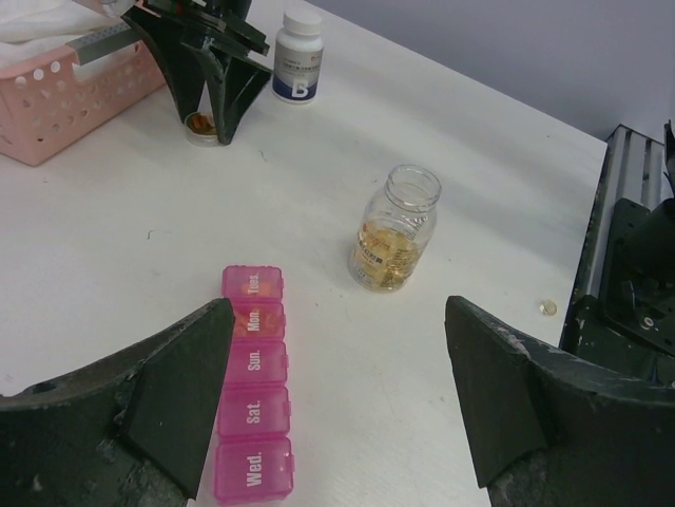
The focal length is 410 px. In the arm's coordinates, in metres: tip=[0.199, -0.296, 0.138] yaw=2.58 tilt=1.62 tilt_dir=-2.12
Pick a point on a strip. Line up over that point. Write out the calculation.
Strip: pixel (253, 365)
Where the gripper would land: (298, 429)
Offset right in the image: about -0.030 m
Offset up in the image: about 0.026 m
Image right, in the arm's axes = (cos(yaw), sin(yaw)) = (cos(2.58), sin(2.58)) = (-0.846, 0.533)
Image up, in the arm's axes = (-sin(yaw), cos(yaw)) = (-0.533, -0.846)
Move = offset right * image right + offset up * image up = -0.030 * (-0.846, 0.533) + 0.026 * (-0.533, -0.846) = (0.012, -0.038) m
New position = tip + move = (0.199, -0.296) + (0.012, -0.038) = (0.211, -0.334) m
Length of the move = sqrt(0.012^2 + (-0.038)^2) = 0.040 m
Lined up before moving (within 0.02 m)? 0.040 >= 0.02, so no
